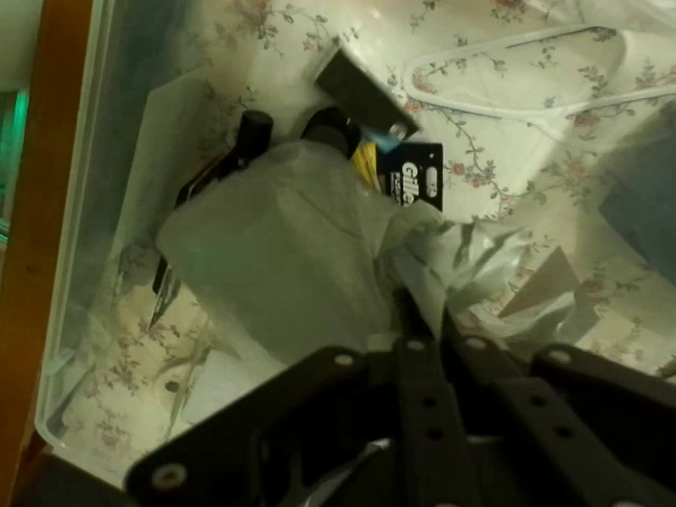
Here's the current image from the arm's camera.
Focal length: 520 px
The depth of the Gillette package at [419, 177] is 55.6 cm.
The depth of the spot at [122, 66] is 30.6 cm.
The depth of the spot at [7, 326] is 62.0 cm.
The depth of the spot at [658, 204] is 48.7 cm.
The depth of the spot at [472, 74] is 50.7 cm.
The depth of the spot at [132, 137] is 36.2 cm.
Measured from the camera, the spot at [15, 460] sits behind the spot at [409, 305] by 61.8 cm.
